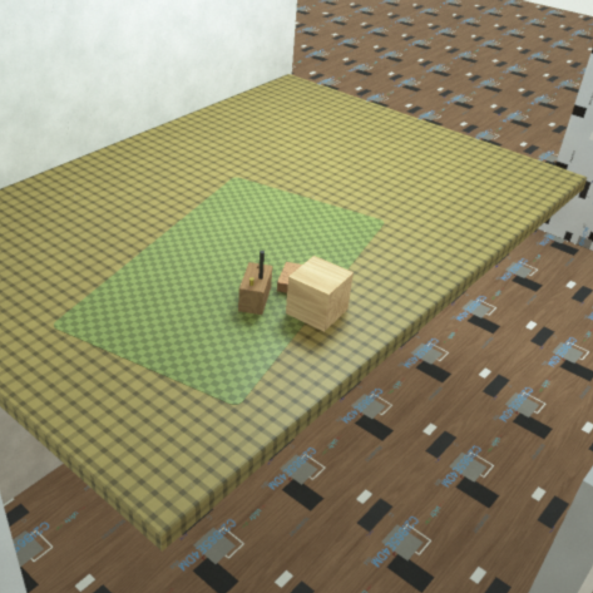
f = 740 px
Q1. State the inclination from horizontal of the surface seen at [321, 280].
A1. 0°

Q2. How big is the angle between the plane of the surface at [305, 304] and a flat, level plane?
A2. 90°

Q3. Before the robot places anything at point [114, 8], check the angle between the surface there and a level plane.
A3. 90°

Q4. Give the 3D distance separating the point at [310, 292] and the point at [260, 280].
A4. 3 inches

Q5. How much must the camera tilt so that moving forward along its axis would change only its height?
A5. 53°

